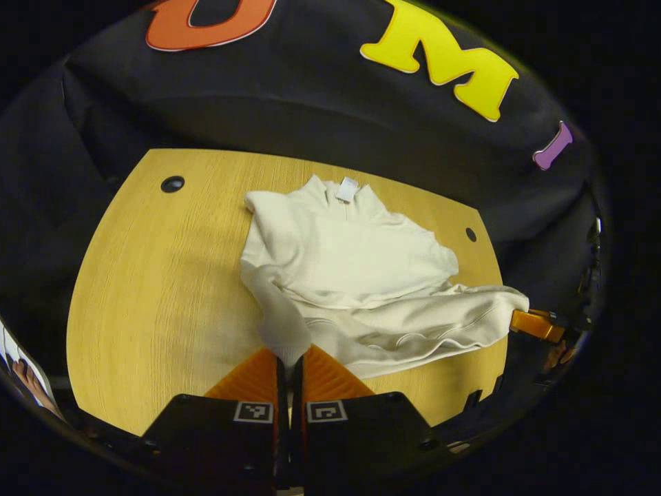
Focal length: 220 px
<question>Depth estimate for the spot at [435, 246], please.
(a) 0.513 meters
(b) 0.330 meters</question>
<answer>b</answer>
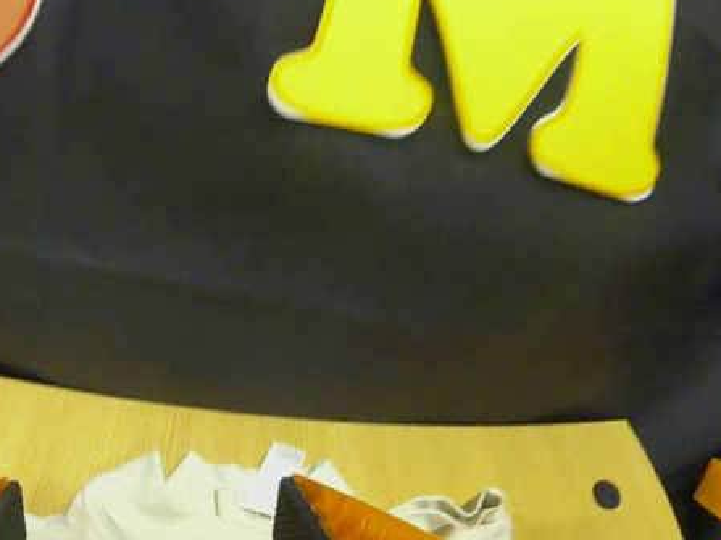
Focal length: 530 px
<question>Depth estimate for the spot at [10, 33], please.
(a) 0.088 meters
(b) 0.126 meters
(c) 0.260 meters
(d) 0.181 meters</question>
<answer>c</answer>
